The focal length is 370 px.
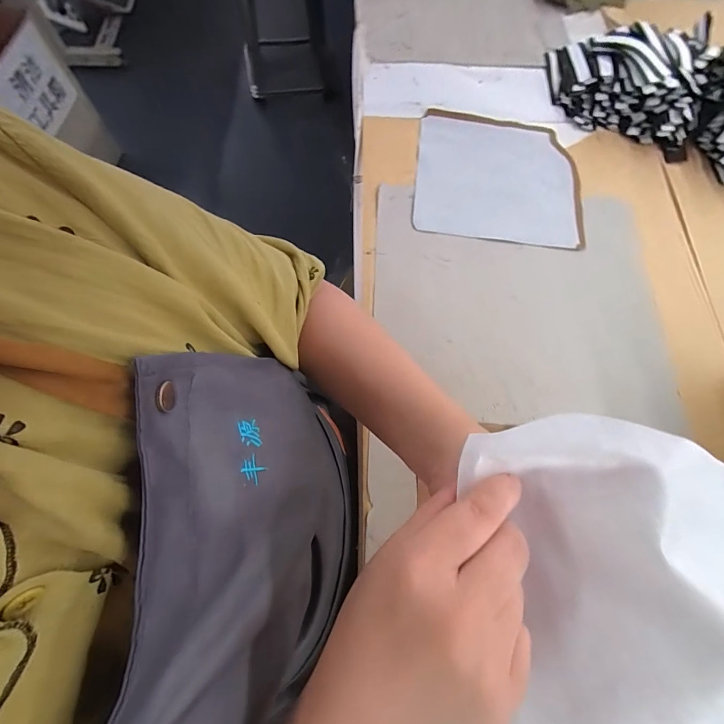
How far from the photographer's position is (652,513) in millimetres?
180

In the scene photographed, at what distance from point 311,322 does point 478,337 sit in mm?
224

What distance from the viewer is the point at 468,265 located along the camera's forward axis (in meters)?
0.48

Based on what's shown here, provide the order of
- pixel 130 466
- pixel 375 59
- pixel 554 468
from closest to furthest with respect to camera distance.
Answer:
1. pixel 130 466
2. pixel 554 468
3. pixel 375 59

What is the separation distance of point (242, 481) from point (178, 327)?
92 millimetres

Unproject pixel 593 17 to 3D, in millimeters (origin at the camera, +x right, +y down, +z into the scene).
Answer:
(439, -652, 695)

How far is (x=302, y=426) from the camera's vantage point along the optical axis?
0.28m

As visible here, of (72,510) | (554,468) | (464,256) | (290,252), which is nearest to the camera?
(72,510)

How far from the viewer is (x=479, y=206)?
0.52m

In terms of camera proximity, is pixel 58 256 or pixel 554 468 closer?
pixel 58 256

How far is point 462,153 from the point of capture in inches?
21.55

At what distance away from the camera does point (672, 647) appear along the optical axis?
17.3cm

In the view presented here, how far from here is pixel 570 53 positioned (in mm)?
617

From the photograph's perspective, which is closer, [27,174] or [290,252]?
[27,174]

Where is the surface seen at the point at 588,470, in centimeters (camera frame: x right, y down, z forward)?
(11.9, 5.7, 19.2)

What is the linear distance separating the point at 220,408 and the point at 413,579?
0.428 feet

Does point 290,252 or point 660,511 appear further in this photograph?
point 290,252

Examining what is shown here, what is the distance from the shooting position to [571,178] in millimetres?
534

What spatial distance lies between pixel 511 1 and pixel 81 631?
1.05 meters

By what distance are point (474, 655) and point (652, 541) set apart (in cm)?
10.9

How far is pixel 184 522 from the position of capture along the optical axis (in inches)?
6.92

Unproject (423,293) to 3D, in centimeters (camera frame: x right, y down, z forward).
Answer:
(7.8, -8.6, 46.5)

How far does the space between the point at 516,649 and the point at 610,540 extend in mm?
75
